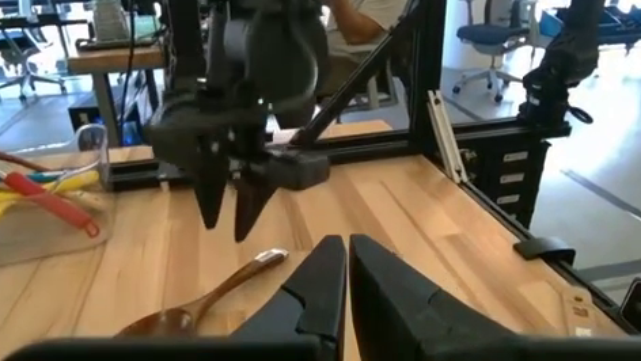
(1) I want the one farther from the camera, the surface at (x=634, y=35) or the surface at (x=496, y=88).
Solution: surface at (x=634, y=35)
(2) For this image, is the surface at (x=480, y=101) less than 5 m away from the camera? Write 1 for yes and 0 for no.
Solution: 1
(3) Estimate the camera's range to the surface at (x=624, y=140). (Unit: meters) Number only.
Solution: 3.0
(4) between the surface at (x=368, y=244) and the surface at (x=238, y=149) which is further from camera
Solution: surface at (x=238, y=149)
(5) How far do you reckon the surface at (x=480, y=101) is from the surface at (x=634, y=35) in meters? Number only.
Solution: 2.1
(6) How long would a straight line from the surface at (x=496, y=88) to the surface at (x=624, y=140) be in meters? Number only.
Solution: 1.1
